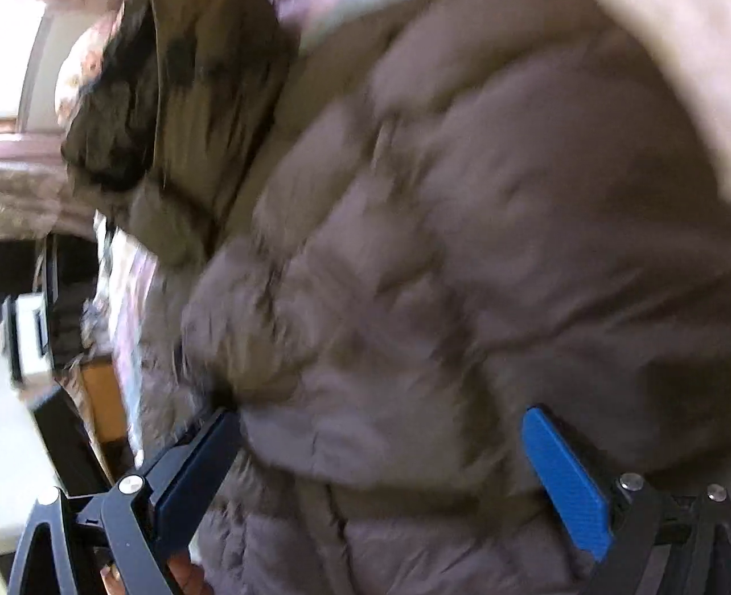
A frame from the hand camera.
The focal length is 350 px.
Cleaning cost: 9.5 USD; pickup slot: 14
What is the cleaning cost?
9.5 USD
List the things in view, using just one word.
Jacket
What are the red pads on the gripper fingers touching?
The pads on the gripper fingers are blue, not red.
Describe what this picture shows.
A large brown puffer jacket with quilted padding fills most of the view, lying over a pale, patterned surface. Black gripper fingers with blue pads reach in from the bottom edge. The background on the left is blurry and cluttered, with part of a hand at the lower left.
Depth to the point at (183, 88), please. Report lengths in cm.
20.8
